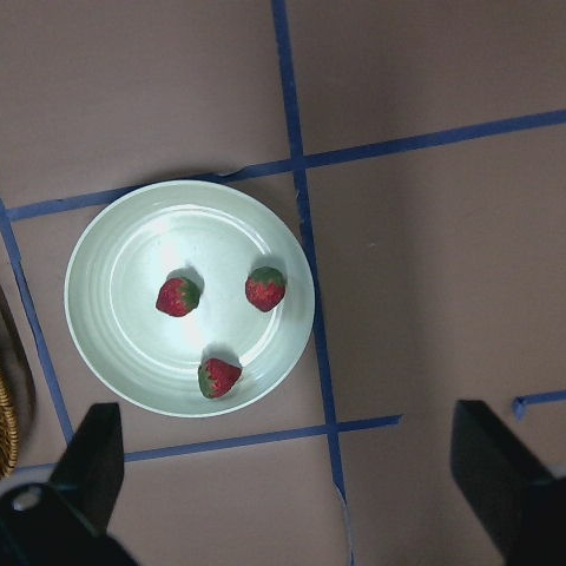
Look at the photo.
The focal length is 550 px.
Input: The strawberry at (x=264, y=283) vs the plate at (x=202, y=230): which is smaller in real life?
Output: strawberry
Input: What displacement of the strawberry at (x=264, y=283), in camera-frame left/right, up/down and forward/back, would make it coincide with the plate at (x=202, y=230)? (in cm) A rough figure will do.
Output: 5 left; 4 up; 1 forward
